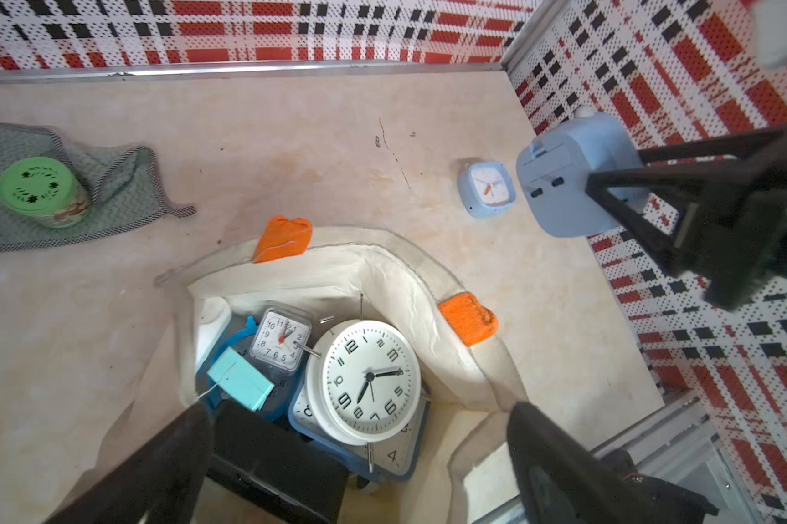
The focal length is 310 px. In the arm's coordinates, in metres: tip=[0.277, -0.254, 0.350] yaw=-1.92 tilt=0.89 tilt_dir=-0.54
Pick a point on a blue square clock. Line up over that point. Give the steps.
Blue square clock: pixel (395, 455)
Where the gripper would land: (301, 396)
Offset right in the image ≈ 0.102 m
Offset up in the image ≈ -0.054 m
Image right, in the arm's axes = (cos(yaw), sin(yaw)) = (cos(-1.92), sin(-1.92)) = (-0.342, -0.940)
Image up, in the arm's axes = (-sin(yaw), cos(yaw)) = (0.940, -0.342)
Move = offset right × image right + offset up × image up = 0.102 × (-0.342, -0.940) + (-0.054) × (0.940, -0.342) = (-0.086, -0.077) m
Target = tip + move = (0.277, -0.254) + (-0.086, -0.077) = (0.191, -0.331) m
Length of the move = √((-0.086)² + (-0.077)²) = 0.115 m
Lined up before moving (within 0.02 m)? 0.115 ≥ 0.02, so no
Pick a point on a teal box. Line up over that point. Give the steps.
Teal box: pixel (240, 378)
Where the gripper would land: (301, 396)
Offset right in the image ≈ -0.062 m
Offset up in the image ≈ 0.017 m
Image right, in the arm's axes = (cos(yaw), sin(yaw)) = (cos(-1.92), sin(-1.92)) = (-0.342, -0.940)
Image up, in the arm's axes = (-sin(yaw), cos(yaw)) = (0.940, -0.342)
Move = offset right × image right + offset up × image up = -0.062 × (-0.342, -0.940) + 0.017 × (0.940, -0.342) = (0.037, 0.052) m
Target = tip + move = (0.277, -0.254) + (0.037, 0.052) = (0.314, -0.202) m
Length of the move = √(0.037² + 0.052²) = 0.064 m
Lined up before moving (within 0.02 m)? 0.064 ≥ 0.02, so no
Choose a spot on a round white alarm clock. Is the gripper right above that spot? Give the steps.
Round white alarm clock: pixel (368, 380)
Where the gripper would land: (301, 396)
Offset right in the image ≈ 0.061 m
Offset up in the image ≈ 0.015 m
Image right, in the arm's axes = (cos(yaw), sin(yaw)) = (cos(-1.92), sin(-1.92)) = (-0.342, -0.940)
Image up, in the arm's axes = (-sin(yaw), cos(yaw)) = (0.940, -0.342)
Move = offset right × image right + offset up × image up = 0.061 × (-0.342, -0.940) + 0.015 × (0.940, -0.342) = (-0.007, -0.062) m
Target = tip + move = (0.277, -0.254) + (-0.007, -0.062) = (0.270, -0.316) m
Length of the move = √((-0.007)² + (-0.062)²) = 0.062 m
Lined up (within 0.02 m)? 0.062 ≥ 0.02, so no
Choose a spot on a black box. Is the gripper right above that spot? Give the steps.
Black box: pixel (277, 465)
Where the gripper would land: (301, 396)
Offset right in the image ≈ -0.020 m
Offset up in the image ≈ -0.052 m
Image right, in the arm's axes = (cos(yaw), sin(yaw)) = (cos(-1.92), sin(-1.92)) = (-0.342, -0.940)
Image up, in the arm's axes = (-sin(yaw), cos(yaw)) = (0.940, -0.342)
Move = offset right × image right + offset up × image up = -0.020 × (-0.342, -0.940) + (-0.052) × (0.940, -0.342) = (-0.042, 0.037) m
Target = tip + move = (0.277, -0.254) + (-0.042, 0.037) = (0.235, -0.217) m
Length of the move = √((-0.042)² + 0.037²) = 0.056 m
Lined up (within 0.02 m)? 0.056 ≥ 0.02, so no
